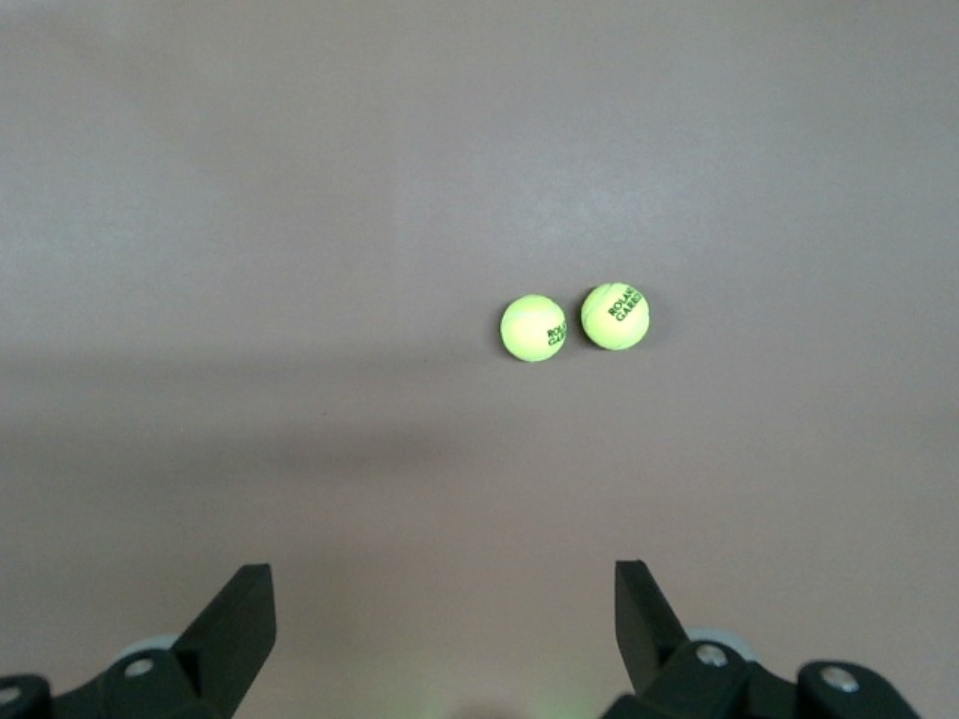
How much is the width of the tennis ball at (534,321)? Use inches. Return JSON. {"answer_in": 2.6}
